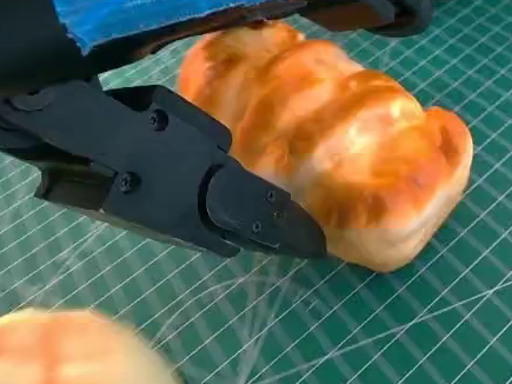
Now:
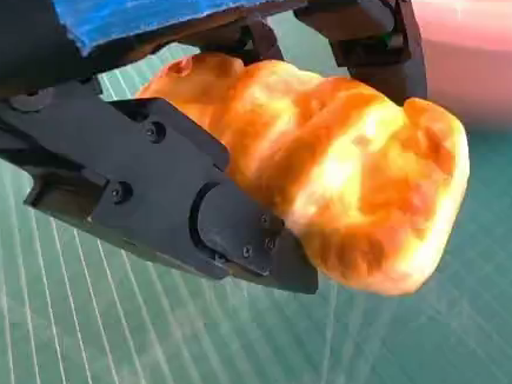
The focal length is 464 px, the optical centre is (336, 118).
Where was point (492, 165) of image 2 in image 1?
[451, 44]
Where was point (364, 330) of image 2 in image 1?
hidden
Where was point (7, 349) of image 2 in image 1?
out of view
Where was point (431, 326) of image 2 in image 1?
hidden
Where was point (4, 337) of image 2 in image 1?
out of view
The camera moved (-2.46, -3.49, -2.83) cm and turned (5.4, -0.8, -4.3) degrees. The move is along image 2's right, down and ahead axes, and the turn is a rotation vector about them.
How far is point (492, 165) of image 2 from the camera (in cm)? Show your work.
In image 1: (451, 44)
Lens distortion: small
Without the rotation = (451, 44) rotated by (-5.4, 0.8, 4.3) degrees = (460, 97)
Disparity in y = 97 − 165 = -68 px
Pixels from centre = 97 − 118 = -21 px
Depth = (focal length × move down − pixels from centre × move ahead) ÷ disparity = (464 × (-3.49) − (-21) × (-2.83)) ÷ (-68) = (-1619.36 − 59.43) ÷ (-68) = -1678.79 ÷ (-68) = 24.7 cm
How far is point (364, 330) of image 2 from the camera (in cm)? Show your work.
In image 1: hidden, so can't triangulate
Estimated depth ≈ 19.2 cm
